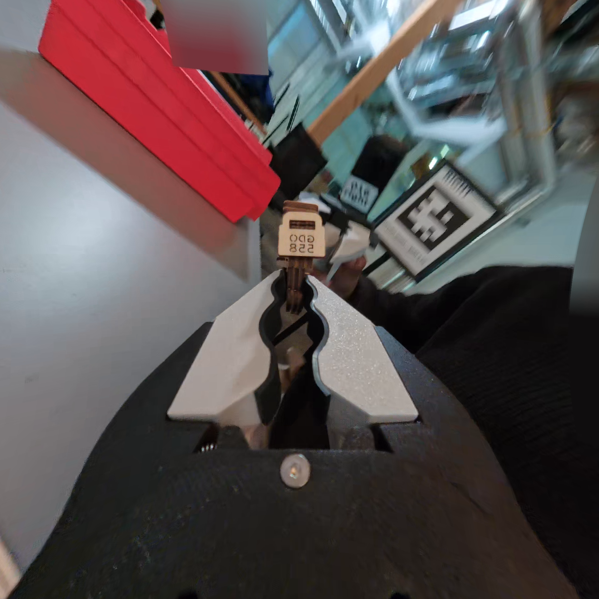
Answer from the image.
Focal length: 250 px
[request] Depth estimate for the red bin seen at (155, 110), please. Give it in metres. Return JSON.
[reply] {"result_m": 0.305}
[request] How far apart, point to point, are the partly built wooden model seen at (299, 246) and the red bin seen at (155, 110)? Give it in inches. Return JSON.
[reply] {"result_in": 13.0}
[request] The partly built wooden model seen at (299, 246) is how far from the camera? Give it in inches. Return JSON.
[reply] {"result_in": 4.5}
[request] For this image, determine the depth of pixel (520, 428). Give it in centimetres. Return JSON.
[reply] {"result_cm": 20.1}
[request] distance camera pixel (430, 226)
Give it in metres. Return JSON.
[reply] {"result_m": 0.769}
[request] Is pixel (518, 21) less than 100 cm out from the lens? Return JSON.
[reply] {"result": false}
